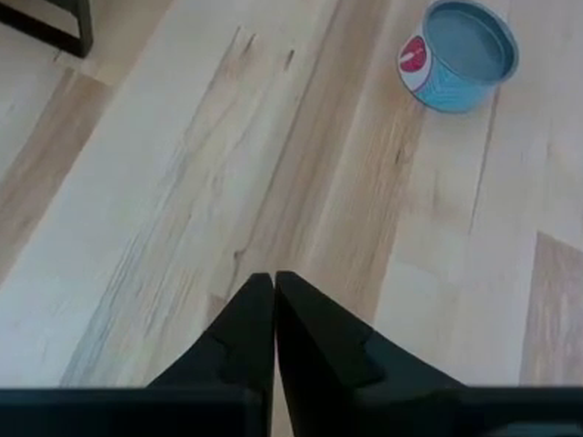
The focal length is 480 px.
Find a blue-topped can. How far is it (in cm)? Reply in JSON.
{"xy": [458, 58], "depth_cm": 29.3}
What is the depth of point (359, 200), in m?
0.273
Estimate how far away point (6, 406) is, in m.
0.035
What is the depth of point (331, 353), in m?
0.068
